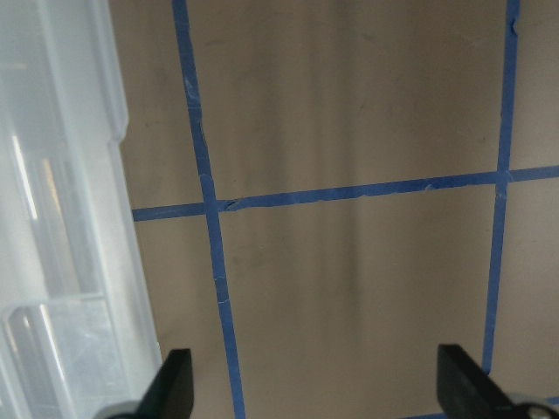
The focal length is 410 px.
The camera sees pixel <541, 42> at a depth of 11.9 inches.
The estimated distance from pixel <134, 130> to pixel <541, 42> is 12.2 inches.
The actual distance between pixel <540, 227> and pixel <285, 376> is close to 10.3 inches.
